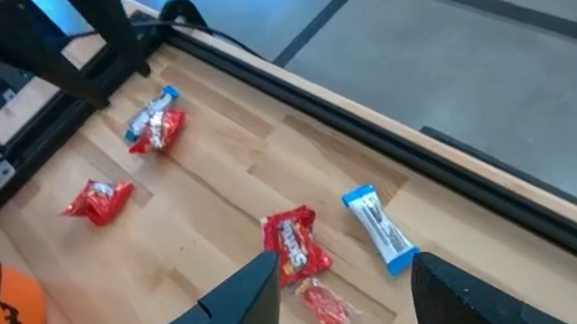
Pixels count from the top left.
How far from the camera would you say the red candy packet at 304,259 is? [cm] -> 38.4cm.
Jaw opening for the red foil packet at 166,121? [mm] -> 38mm.
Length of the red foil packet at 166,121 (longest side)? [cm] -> 6.8cm.
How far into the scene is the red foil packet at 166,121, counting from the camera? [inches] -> 20.0in.
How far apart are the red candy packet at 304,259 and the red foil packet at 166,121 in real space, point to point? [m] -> 0.267m.
